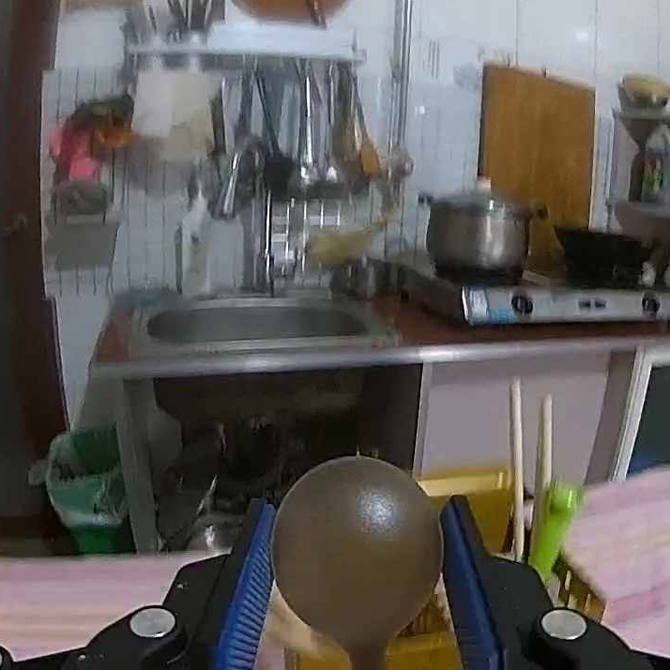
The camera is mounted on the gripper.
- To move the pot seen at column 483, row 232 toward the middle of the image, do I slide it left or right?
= left
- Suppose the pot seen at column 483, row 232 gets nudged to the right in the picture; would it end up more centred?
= no
